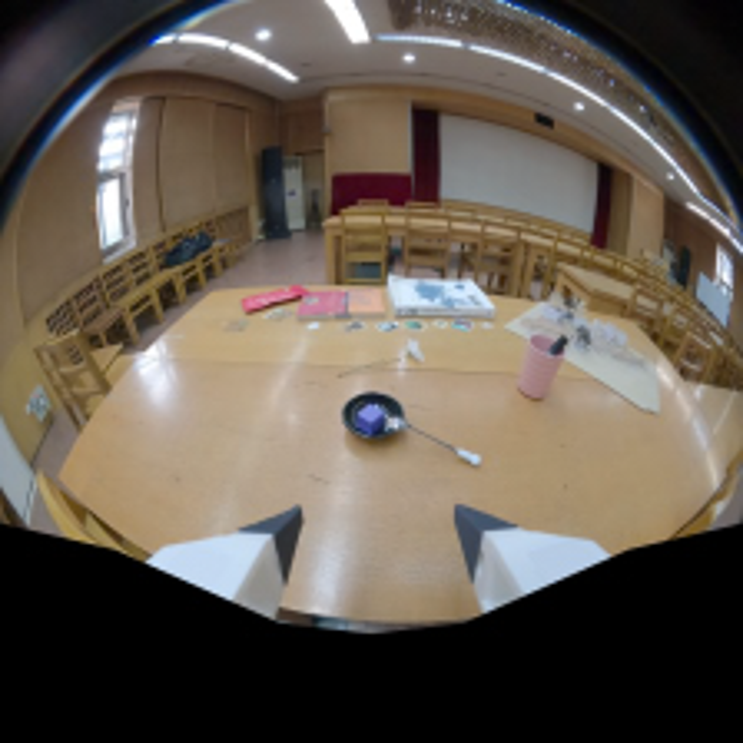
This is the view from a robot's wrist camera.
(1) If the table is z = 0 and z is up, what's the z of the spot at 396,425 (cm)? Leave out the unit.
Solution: 2.4
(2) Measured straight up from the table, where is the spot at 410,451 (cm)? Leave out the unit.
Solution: 0.0
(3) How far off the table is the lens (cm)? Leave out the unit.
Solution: 34.6
